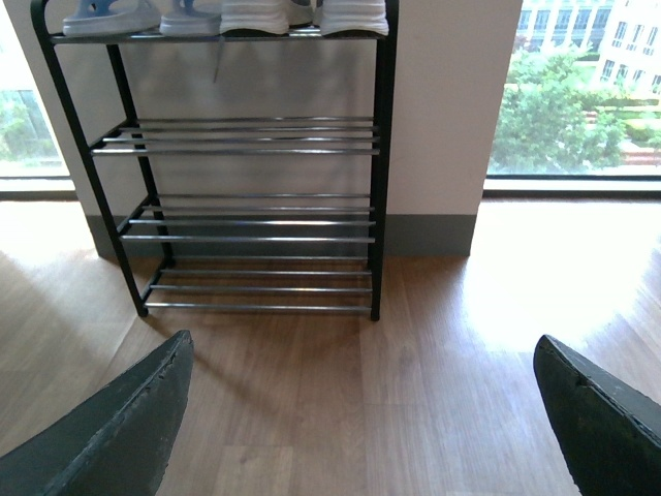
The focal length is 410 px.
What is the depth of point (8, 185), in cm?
130.8
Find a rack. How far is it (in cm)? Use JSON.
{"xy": [287, 268], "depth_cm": 96.8}
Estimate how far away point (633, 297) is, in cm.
87.8
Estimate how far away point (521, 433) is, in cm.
62.3
